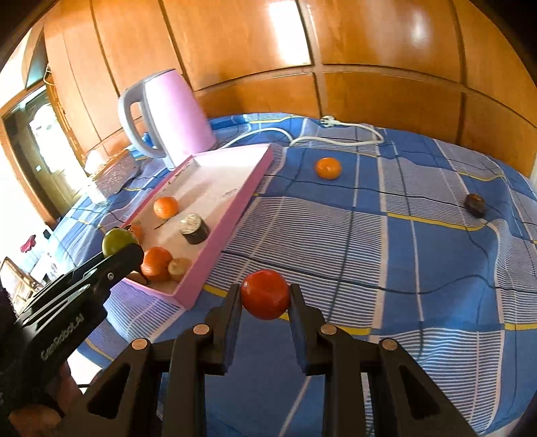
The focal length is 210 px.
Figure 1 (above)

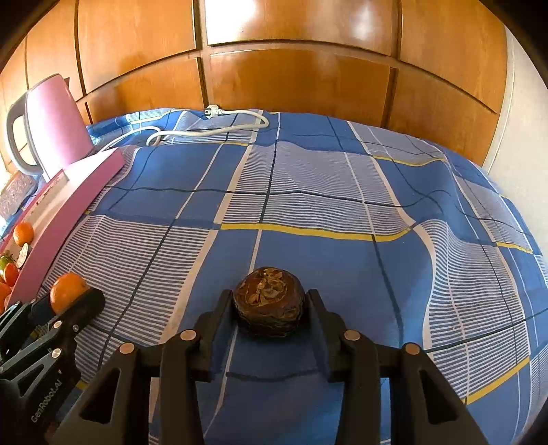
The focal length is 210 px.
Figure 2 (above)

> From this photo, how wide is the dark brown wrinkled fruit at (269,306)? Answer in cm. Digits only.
3.7
